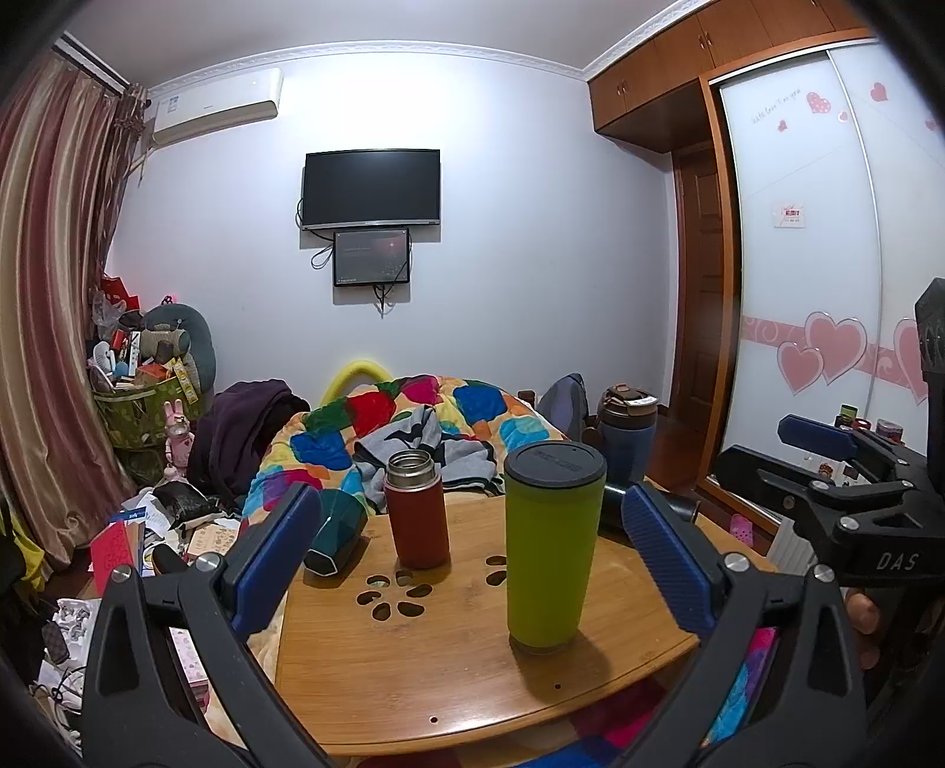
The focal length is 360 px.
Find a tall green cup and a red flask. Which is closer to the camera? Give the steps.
Tall green cup: pixel (551, 545), depth ≈ 20.5 cm
Red flask: pixel (415, 511), depth ≈ 34.0 cm
Depths: 20.5 < 34.0
Closer to the camera: tall green cup
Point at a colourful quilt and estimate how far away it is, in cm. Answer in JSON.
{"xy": [373, 413], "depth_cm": 98.6}
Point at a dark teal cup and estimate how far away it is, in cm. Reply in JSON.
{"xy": [336, 534], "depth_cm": 34.9}
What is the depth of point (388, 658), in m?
0.241
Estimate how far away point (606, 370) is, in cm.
240.0
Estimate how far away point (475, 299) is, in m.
2.043
